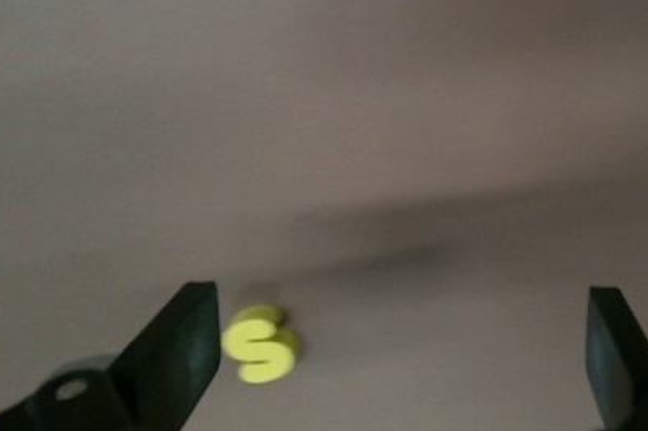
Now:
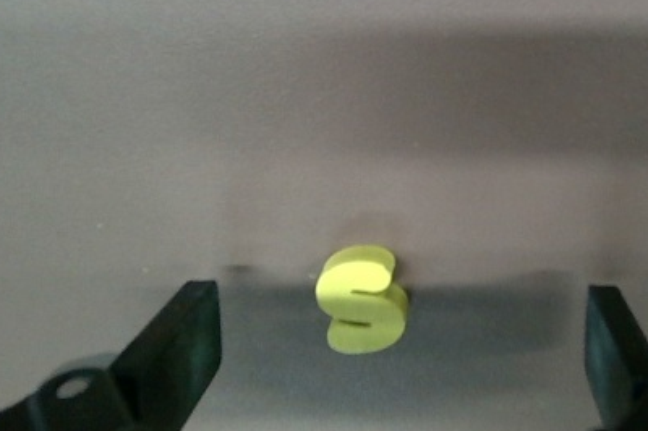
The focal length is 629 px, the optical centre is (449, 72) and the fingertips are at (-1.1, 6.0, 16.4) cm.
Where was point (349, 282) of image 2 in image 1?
[245, 335]
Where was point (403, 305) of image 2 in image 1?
[291, 343]
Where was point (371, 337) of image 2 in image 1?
[269, 370]
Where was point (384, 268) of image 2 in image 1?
[271, 322]
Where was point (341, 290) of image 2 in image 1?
[240, 341]
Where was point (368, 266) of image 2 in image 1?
[258, 323]
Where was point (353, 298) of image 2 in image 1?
[251, 345]
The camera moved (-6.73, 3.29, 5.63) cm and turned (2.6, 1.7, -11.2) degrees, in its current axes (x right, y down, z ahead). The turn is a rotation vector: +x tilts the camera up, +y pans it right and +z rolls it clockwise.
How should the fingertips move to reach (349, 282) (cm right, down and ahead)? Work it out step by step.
In image 1: (245, 335)
Lens distortion: small
Without the rotation = (245, 335) rotated by (-2.6, -1.7, 11.2) degrees = (168, 324)
Parallax in x = 168 - 349 = -181 px
Pixels from centre = 168 - 449 = -281 px
Depth = (focal length * move right - pixels from centre * move ahead) / parallax = (629 * (-6.73) - (-281) * 5.63) / (-181) = (-4233.17 - (-1582.03)) / (-181) = -2651.14 / (-181) = 14.6 cm
Right of the camera = (x - centre x) * depth / focal length = (349 - 449) * 14.6 / 629 = -2.3 cm
Down from the camera = (y - centre y) * depth / focal length = (282 - 72) * 14.6 / 629 = 4.9 cm
From the fingertips = (right, down, depth) - fingertips = (-2.3, 4.9, 14.6) - (-1.1, 6.0, 16.4) = (-1.2, -1.1, -1.8) cm
Would closing now pinch that exact spot? maybe
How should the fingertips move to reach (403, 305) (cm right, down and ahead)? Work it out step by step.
In image 1: (291, 343)
Lens distortion: small
Without the rotation = (291, 343) rotated by (-2.6, -1.7, 11.2) degrees = (214, 341)
Parallax in x = 214 - 403 = -189 px
Pixels from centre = 214 - 449 = -235 px
Depth = (focal length * move right - pixels from centre * move ahead) / parallax = (629 * (-6.73) - (-235) * 5.63) / (-189) = (-4233.17 - (-1323.05)) / (-189) = -2910.12 / (-189) = 15.4 cm
Right of the camera = (x - centre x) * depth / focal length = (403 - 449) * 15.4 / 629 = -1.1 cm
Down from the camera = (y - centre y) * depth / focal length = (305 - 72) * 15.4 / 629 = 5.7 cm
From the fingertips = (right, down, depth) - fingertips = (-1.1, 5.7, 15.4) - (-1.1, 6.0, 16.4) = (0.0, -0.3, -1.0) cm
Would closing now pinch that exact spot? yes
